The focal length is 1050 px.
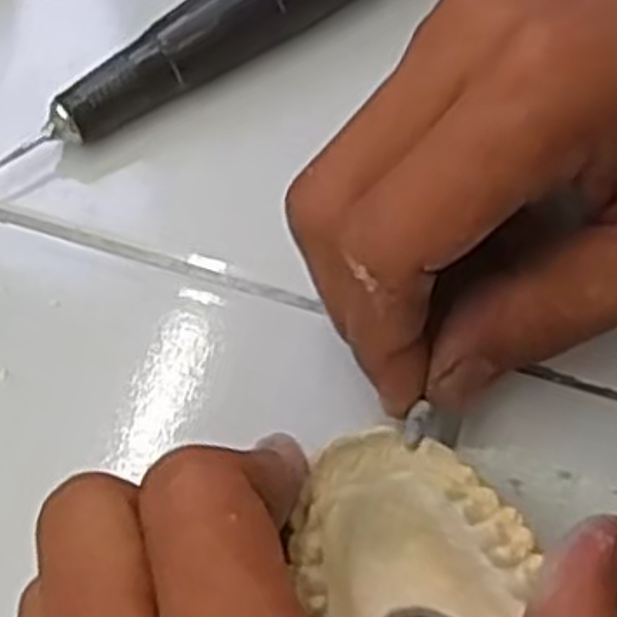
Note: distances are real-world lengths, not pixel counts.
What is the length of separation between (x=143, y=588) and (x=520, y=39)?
12.6 centimetres

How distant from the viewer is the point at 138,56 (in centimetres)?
29.0

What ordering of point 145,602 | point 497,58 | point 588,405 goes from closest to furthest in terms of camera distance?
point 145,602 → point 497,58 → point 588,405

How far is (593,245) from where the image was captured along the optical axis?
236 mm

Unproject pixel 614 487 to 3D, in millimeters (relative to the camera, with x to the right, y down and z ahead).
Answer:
(72, 42, 259)

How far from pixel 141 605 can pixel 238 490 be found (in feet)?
0.087

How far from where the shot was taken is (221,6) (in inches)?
11.58

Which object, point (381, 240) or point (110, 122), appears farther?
point (110, 122)

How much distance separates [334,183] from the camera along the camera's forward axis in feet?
0.760

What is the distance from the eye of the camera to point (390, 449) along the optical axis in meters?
0.238

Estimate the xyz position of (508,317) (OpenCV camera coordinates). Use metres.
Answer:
(0.044, 0.001, 0.239)

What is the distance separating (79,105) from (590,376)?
15.4cm

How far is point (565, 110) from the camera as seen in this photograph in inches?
8.06

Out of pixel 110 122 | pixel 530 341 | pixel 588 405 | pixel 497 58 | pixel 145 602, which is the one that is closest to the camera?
pixel 145 602

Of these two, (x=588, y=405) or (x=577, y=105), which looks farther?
(x=588, y=405)

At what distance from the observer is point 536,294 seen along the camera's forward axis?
238 mm

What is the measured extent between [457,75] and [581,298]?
0.185ft

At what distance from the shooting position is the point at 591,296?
23.6 centimetres

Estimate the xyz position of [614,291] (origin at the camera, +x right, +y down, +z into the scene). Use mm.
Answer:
(66, -4, 235)

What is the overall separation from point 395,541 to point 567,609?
45mm

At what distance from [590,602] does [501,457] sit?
53 mm

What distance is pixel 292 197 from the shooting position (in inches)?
9.56

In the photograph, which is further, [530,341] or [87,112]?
[87,112]
